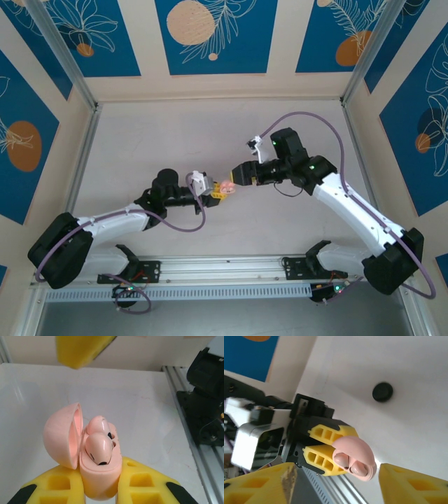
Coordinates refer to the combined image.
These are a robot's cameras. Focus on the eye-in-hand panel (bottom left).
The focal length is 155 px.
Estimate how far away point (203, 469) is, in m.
0.274
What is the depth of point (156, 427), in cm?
35.6
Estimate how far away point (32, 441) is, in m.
0.332
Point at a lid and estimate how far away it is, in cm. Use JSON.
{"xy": [61, 433], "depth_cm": 6.8}
